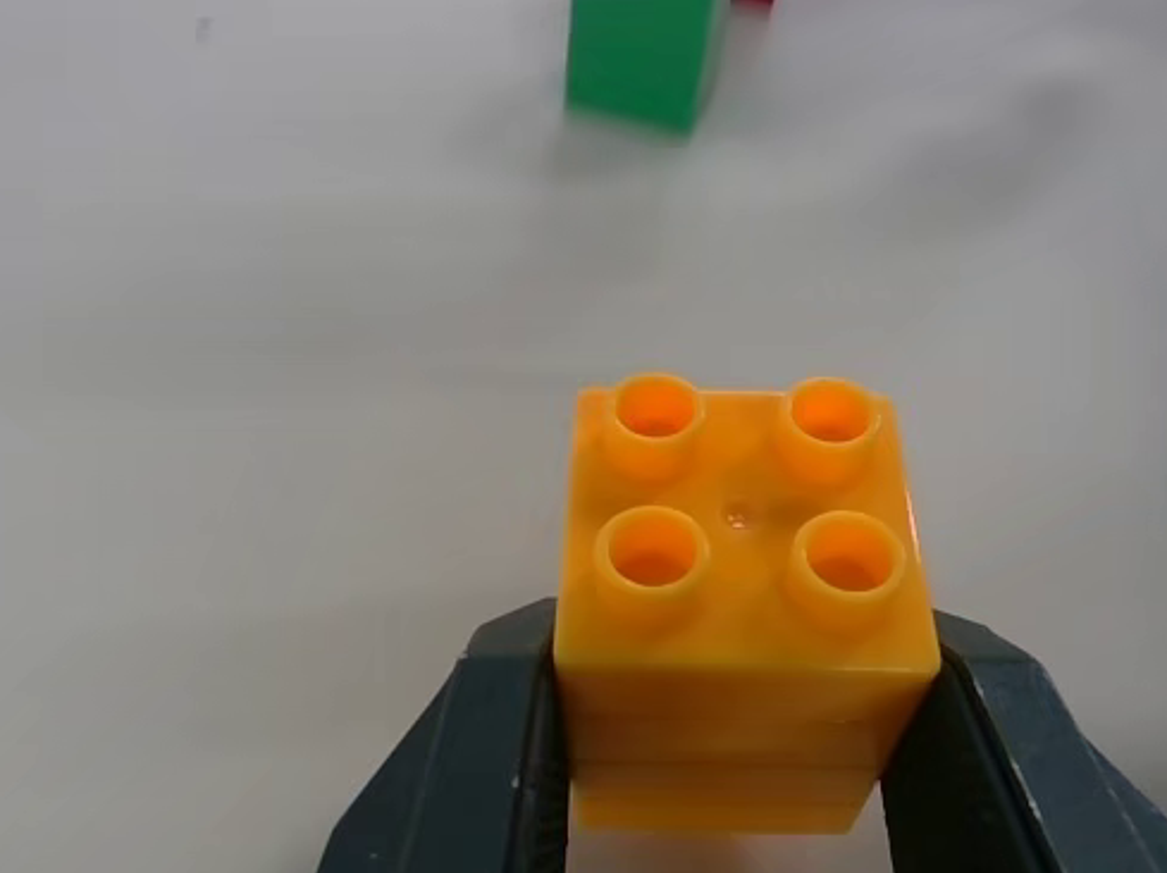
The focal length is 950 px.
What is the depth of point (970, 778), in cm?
7.0
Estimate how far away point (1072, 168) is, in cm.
22.1
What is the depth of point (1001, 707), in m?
0.072
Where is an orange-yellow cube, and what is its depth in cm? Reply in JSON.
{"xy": [745, 657], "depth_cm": 7.7}
